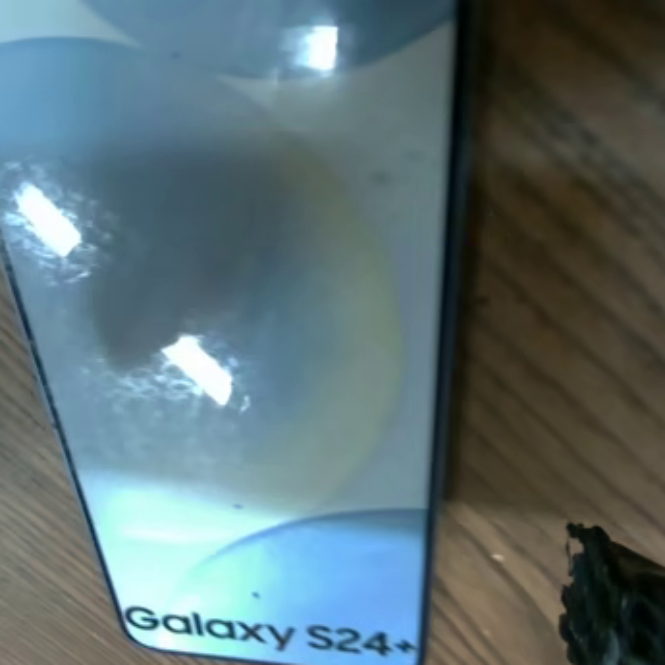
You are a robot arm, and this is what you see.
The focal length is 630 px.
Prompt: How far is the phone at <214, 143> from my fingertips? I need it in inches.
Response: About 2.5 inches straight-line.

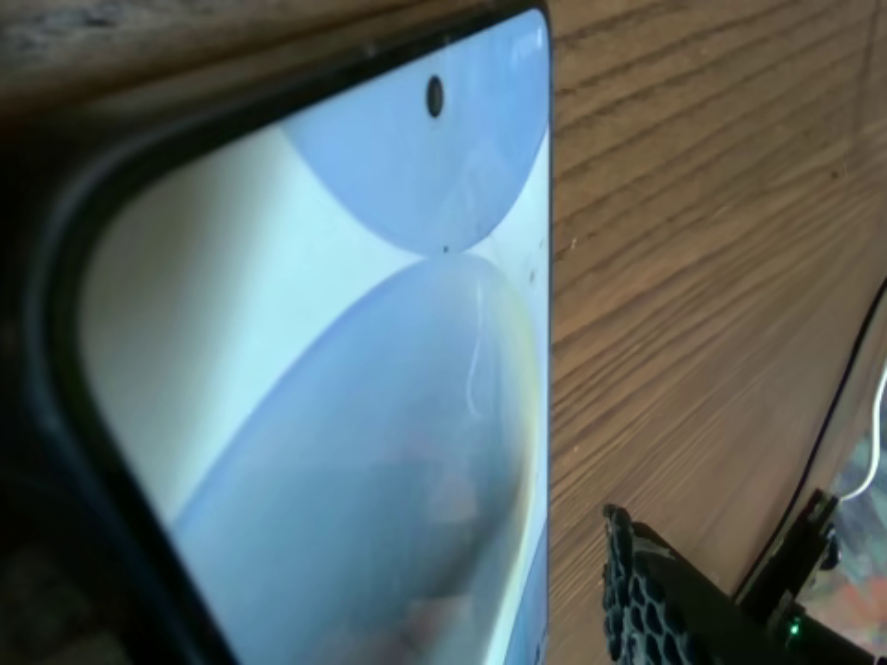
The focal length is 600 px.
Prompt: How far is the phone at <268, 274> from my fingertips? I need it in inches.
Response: About 2.3 inches straight-line.

